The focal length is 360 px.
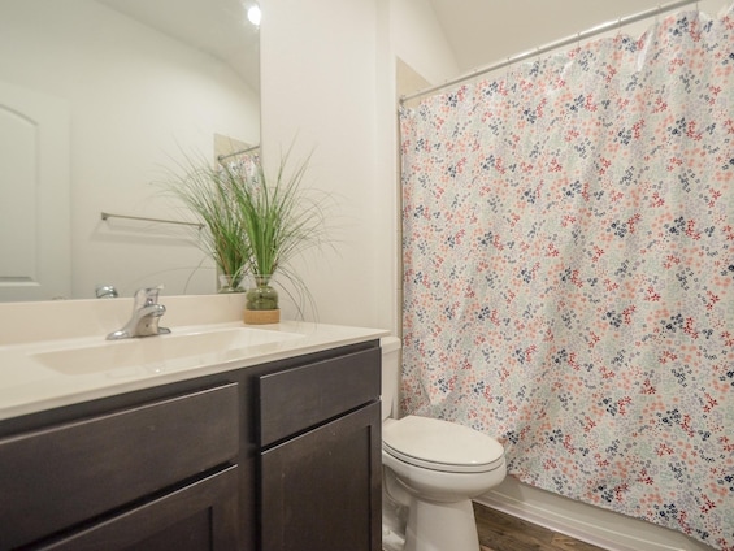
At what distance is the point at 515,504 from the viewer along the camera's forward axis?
5.09 feet

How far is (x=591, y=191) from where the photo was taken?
1.38 meters

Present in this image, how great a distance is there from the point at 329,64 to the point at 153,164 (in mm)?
881

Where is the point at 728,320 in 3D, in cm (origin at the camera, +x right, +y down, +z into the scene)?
(111, 14, 113)

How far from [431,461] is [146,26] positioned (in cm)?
154

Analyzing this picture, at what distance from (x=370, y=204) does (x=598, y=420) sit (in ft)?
4.23

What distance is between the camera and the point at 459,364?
1.65 m

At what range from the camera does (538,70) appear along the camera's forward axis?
1.48 metres

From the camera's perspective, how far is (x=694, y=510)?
118cm

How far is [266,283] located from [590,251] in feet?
3.88

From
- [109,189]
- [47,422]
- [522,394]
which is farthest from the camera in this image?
[522,394]

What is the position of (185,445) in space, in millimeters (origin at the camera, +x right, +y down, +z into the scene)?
(-278, 259, 554)

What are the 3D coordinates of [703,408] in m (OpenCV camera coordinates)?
(1.07, 0.42, 1.16)

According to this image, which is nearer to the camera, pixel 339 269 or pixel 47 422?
pixel 47 422

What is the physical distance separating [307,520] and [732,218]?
1.46 metres

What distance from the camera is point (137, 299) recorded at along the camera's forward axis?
2.81ft

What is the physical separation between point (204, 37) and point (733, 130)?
1664 mm

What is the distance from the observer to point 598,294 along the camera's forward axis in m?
1.35

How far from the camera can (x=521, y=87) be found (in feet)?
4.97

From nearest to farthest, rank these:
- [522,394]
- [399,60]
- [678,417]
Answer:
[678,417]
[522,394]
[399,60]

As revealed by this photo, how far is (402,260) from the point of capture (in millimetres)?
1866

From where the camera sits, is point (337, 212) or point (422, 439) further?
point (337, 212)
